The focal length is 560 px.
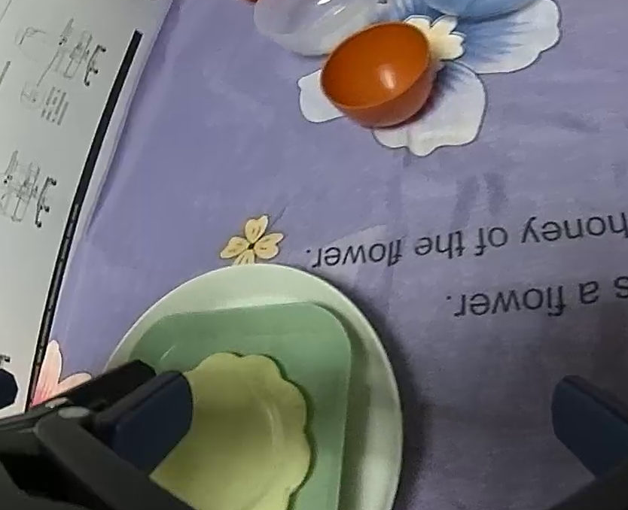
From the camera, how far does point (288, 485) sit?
229 mm

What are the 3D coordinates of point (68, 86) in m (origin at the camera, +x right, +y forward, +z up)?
(-0.223, 0.451, 0.148)

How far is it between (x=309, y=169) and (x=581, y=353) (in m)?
0.19

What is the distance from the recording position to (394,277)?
268mm

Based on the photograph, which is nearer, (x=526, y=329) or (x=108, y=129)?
(x=526, y=329)

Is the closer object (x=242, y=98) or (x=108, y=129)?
(x=242, y=98)

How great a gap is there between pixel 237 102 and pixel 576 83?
233 millimetres

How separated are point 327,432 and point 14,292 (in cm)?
31.3

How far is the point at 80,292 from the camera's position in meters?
0.39

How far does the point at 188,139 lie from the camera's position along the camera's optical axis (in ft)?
1.30

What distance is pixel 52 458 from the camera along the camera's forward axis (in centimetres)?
7.5

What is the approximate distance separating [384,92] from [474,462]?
212 mm

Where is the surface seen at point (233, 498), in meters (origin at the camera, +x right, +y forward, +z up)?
(-0.039, 0.236, -0.110)

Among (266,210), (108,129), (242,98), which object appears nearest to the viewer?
(266,210)

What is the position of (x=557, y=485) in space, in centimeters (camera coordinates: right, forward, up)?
(9.3, 19.1, -9.1)

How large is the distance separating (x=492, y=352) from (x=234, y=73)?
29.1 cm

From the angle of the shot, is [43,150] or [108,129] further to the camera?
[108,129]

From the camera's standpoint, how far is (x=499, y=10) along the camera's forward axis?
12.09 inches

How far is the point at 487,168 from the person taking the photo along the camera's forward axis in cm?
27.0

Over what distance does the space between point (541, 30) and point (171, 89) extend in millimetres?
291

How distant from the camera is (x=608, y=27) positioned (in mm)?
275

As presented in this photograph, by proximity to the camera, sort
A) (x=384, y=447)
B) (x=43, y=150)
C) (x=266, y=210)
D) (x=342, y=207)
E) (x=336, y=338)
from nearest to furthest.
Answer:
(x=384, y=447)
(x=336, y=338)
(x=342, y=207)
(x=266, y=210)
(x=43, y=150)

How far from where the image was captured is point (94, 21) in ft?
1.53
